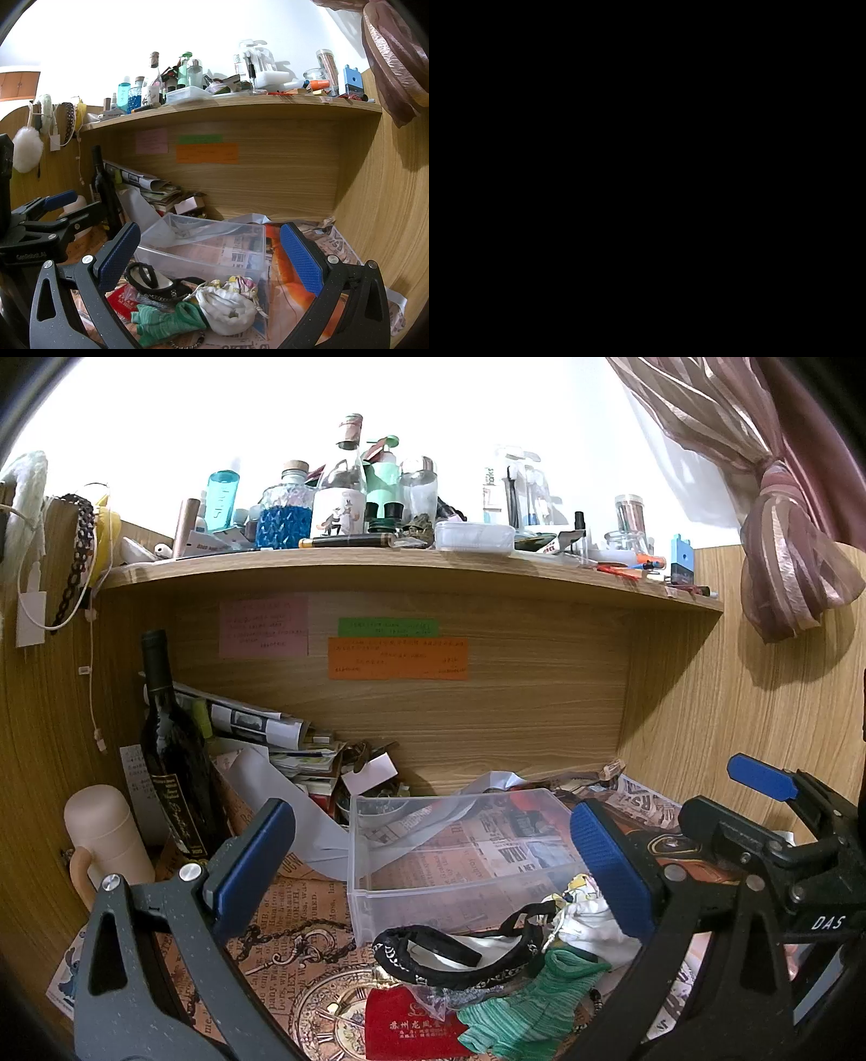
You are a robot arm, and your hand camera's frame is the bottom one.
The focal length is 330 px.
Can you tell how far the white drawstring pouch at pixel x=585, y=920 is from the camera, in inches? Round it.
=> 8 in
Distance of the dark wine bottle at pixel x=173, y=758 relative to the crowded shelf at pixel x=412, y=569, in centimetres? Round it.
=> 28 cm
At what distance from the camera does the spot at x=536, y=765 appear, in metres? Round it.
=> 0.57 m
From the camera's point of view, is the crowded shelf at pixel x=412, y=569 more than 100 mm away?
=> yes
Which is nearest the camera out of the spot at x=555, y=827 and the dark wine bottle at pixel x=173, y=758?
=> the dark wine bottle at pixel x=173, y=758
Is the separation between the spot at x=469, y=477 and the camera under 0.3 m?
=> no
